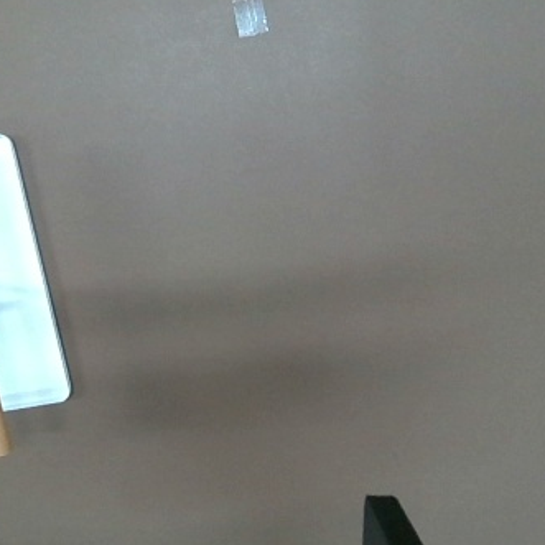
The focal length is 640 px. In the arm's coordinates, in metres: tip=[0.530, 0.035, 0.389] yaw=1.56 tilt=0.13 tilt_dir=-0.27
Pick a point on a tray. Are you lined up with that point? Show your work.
Tray: pixel (9, 290)
Where the gripper would land: (221, 242)
Offset right in the picture ≈ -0.187 m
Offset up in the picture ≈ -0.038 m
Picture right, in the arm's axes = (cos(yaw), sin(yaw)) = (cos(1.56), sin(1.56)) = (0.011, 1.000)
Picture up, in the arm's axes = (-sin(yaw), cos(yaw)) = (-1.000, 0.011)
Move = offset right × picture right + offset up × picture up = -0.187 × (0.011, 1.000) + (-0.038) × (-1.000, 0.011) = (0.036, -0.187) m
Goal = tip + move = (0.530, 0.035) + (0.036, -0.187) = (0.566, -0.152) m
Length of the move = √(0.036² + (-0.187)²) = 0.190 m
Lined up (within 0.02 m)? 0.190 ≥ 0.02, so no
